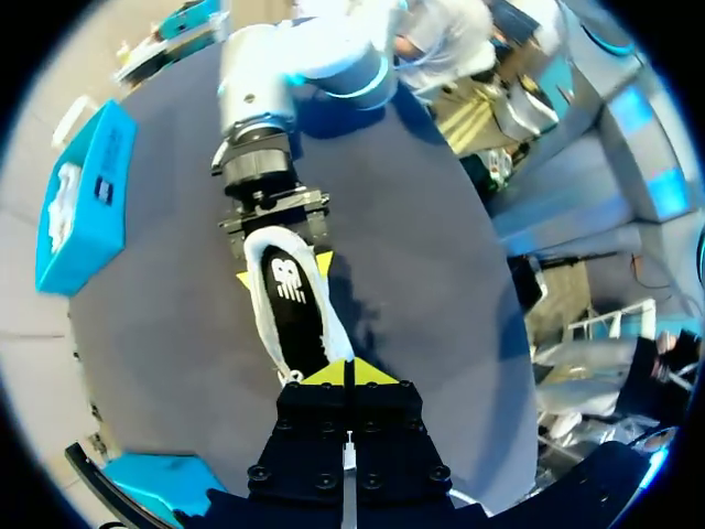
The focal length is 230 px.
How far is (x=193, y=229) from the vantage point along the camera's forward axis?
0.303 m

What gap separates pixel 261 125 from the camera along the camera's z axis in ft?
0.658

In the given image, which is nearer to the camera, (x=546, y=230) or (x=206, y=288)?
(x=206, y=288)

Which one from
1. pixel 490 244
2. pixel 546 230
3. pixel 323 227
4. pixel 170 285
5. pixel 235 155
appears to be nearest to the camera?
pixel 235 155

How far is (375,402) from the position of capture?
78mm

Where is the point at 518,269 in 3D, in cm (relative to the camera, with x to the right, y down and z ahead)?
(71.7, -0.2, 81.2)

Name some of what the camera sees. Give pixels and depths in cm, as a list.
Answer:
- black insole [294,313]: 26.1 cm

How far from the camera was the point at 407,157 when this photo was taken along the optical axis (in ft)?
1.146

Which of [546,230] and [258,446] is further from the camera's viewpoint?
[546,230]

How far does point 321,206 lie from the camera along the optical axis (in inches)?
9.90

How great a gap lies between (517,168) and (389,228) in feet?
2.005

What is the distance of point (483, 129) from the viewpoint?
4.386 feet

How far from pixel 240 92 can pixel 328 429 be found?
1.003 ft

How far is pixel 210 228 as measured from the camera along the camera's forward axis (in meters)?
0.306

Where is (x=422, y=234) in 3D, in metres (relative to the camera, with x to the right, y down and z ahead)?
(0.106, -0.053, 0.332)

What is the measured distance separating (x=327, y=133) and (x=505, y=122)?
5.995ft

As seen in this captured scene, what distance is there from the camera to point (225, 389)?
10.87 inches

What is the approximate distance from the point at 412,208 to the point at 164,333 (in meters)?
0.442
